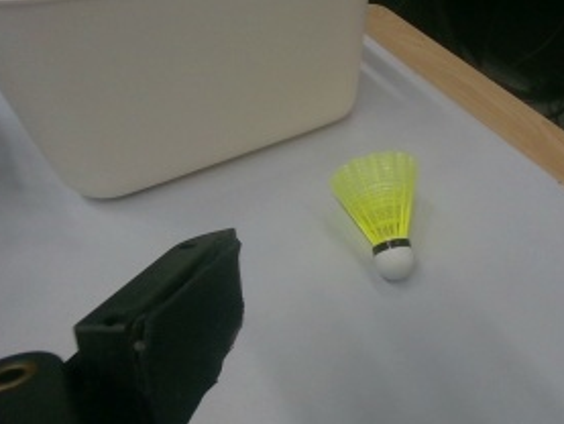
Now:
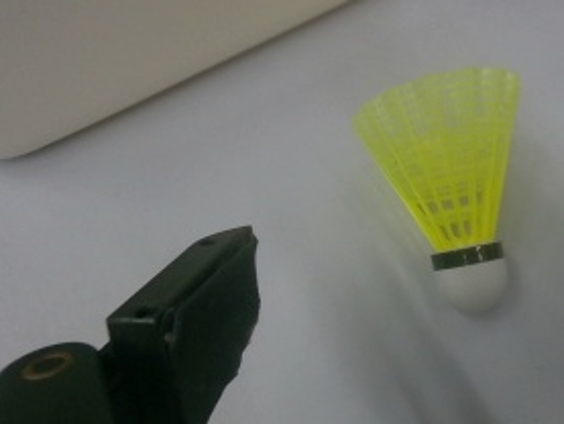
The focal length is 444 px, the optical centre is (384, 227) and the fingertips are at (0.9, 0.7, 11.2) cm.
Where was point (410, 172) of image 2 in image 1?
[361, 201]
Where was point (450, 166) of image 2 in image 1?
[383, 198]
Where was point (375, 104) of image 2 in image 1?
[343, 168]
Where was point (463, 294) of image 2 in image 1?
[388, 266]
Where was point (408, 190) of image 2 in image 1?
[360, 212]
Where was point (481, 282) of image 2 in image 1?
[399, 258]
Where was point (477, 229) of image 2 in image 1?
[397, 230]
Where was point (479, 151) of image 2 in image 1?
[397, 190]
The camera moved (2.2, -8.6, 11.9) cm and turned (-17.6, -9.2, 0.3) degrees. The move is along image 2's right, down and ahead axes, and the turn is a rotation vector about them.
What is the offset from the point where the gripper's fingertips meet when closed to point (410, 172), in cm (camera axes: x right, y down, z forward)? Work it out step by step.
Match in image 1: (361, 201)
Lens distortion: small
Without the rotation = (361, 201) rotated by (17.6, 9.2, -0.3) degrees = (433, 56)
Shift in y = 56 - 172 = -116 px
Pixels from centre = 56 - 227 = -171 px
Depth = (focal length * move down - pixels from centre * move ahead) / shift = (444 * (-8.6) - (-171) * 11.9) / (-116) = (-3818.4 - (-2034.9)) / (-116) = -1783.5 / (-116) = 15.4 cm
Right of the camera = (x - centre x) * depth / focal length = (410 - 384) * 15.4 / 444 = 0.9 cm
Down from the camera = (y - centre y) * depth / focal length = (172 - 227) * 15.4 / 444 = -1.9 cm
Offset = (right, down, depth) - fingertips = (0.9, -1.9, 15.4) - (0.9, 0.7, 11.2) = (0.0, -2.6, 4.2) cm
Is that point where the fingertips would close? no
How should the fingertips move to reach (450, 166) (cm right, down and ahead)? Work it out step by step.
Match in image 1: (383, 198)
Lens distortion: small
Without the rotation = (383, 198) rotated by (17.6, 9.2, -0.3) degrees = (457, 52)
Shift in y = 52 - 166 = -114 px
Pixels from centre = 52 - 227 = -175 px
Depth = (focal length * move down - pixels from centre * move ahead) / shift = (444 * (-8.6) - (-175) * 11.9) / (-114) = (-3818.4 - (-2082.5)) / (-114) = -1735.9 / (-114) = 15.2 cm
Right of the camera = (x - centre x) * depth / focal length = (450 - 384) * 15.2 / 444 = 2.3 cm
Down from the camera = (y - centre y) * depth / focal length = (166 - 227) * 15.2 / 444 = -2.1 cm
Offset = (right, down, depth) - fingertips = (2.3, -2.1, 15.2) - (0.9, 0.7, 11.2) = (1.4, -2.8, 4.0) cm
Is that point where the fingertips would close? no
